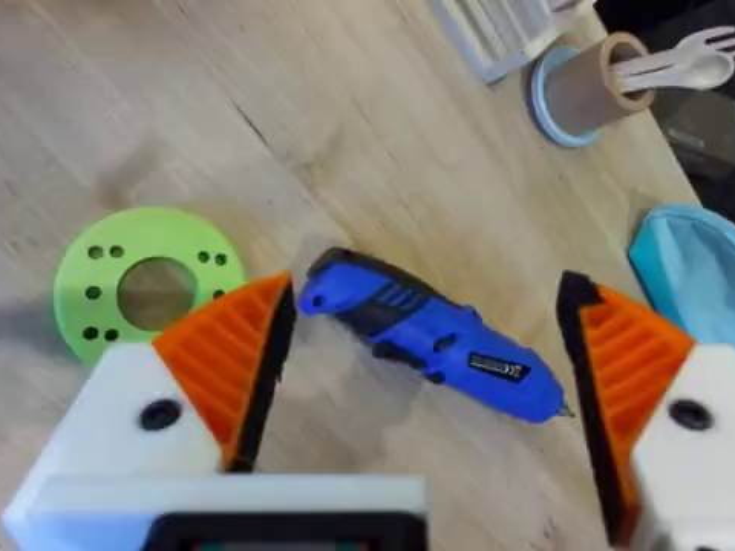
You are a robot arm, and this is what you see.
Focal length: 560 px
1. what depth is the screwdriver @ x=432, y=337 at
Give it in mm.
The screwdriver @ x=432, y=337 sits about 336 mm away.
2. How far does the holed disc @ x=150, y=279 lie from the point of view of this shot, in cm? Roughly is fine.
Around 30 cm.
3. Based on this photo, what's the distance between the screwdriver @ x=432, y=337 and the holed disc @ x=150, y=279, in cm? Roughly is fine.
The distance is about 16 cm.
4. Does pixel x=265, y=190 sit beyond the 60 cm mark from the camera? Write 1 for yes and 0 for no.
0
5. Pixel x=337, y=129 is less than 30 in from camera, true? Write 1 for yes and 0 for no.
1
